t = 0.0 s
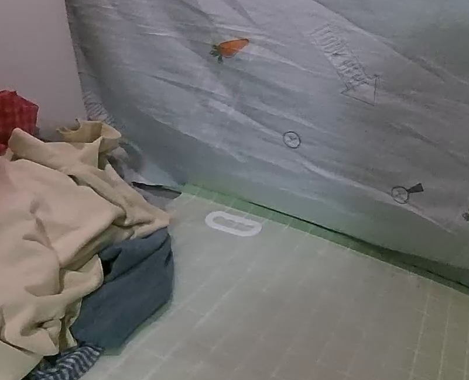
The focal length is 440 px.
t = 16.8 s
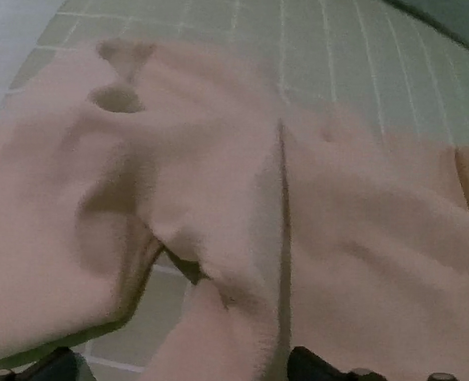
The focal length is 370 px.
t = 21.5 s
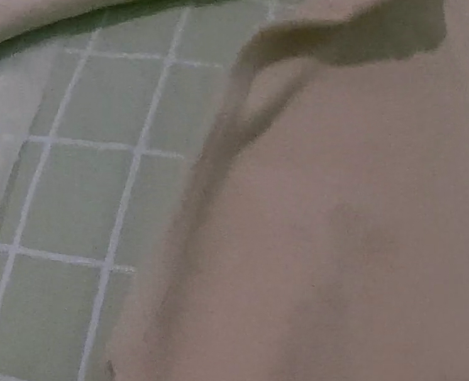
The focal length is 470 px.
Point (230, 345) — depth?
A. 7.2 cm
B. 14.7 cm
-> B
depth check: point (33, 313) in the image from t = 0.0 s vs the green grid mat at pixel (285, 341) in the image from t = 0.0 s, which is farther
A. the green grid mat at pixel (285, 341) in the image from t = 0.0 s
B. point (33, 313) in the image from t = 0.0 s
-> A
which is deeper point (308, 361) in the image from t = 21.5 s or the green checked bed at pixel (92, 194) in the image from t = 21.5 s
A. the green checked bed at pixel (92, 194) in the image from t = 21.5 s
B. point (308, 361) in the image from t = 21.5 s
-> A
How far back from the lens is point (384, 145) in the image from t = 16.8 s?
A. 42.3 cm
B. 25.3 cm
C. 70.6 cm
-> B
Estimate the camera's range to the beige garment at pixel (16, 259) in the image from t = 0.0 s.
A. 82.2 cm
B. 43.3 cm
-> B
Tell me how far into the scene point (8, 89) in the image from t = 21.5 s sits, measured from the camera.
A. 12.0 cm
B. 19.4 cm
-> B
